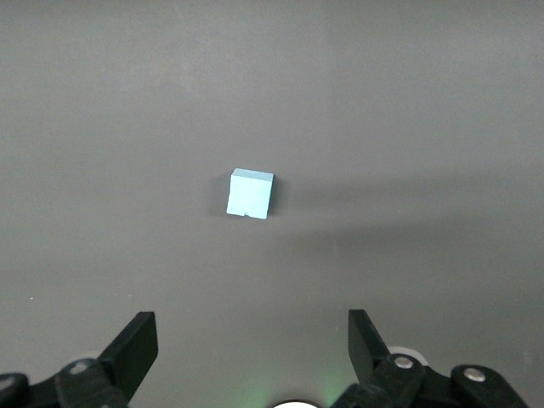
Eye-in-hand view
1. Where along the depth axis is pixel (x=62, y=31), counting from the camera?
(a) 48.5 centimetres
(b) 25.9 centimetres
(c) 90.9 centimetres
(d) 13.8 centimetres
a
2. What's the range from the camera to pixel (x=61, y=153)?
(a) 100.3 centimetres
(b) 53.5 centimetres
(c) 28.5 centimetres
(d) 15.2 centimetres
b
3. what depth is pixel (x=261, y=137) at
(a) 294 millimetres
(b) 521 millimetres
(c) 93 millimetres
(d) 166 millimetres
b
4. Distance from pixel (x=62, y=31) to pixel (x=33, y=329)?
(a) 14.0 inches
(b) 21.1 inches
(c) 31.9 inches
b
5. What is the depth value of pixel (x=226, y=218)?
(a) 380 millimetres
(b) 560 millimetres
b
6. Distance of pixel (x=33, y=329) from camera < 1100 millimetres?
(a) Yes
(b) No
a
